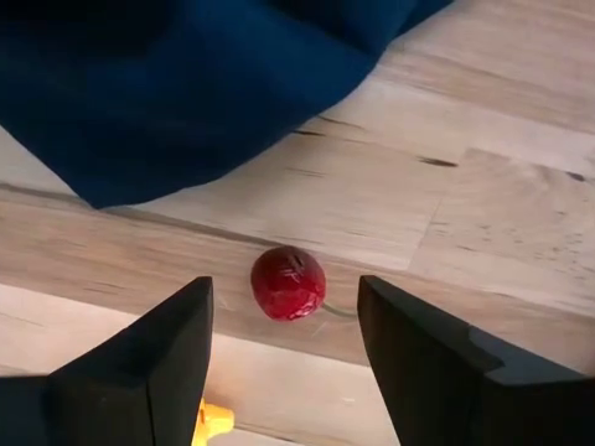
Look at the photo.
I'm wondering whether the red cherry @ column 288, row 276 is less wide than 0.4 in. nope
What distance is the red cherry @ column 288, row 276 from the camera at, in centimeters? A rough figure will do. 12
